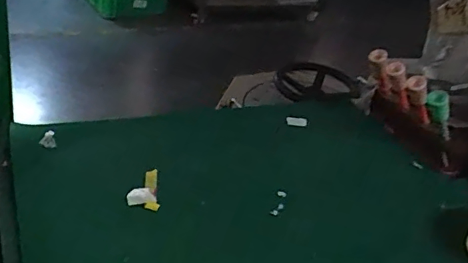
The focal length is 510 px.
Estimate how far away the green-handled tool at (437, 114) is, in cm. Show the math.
Edge pixels: (444, 90), (444, 140)
Actual span parallel to the image plane ≈ 4.7 cm
Span in the image = 140 - 90 = 50 px
Distance from the camera = focal length * actual span / span in the image = 510 * 4.7 / 50 = 47.9 cm
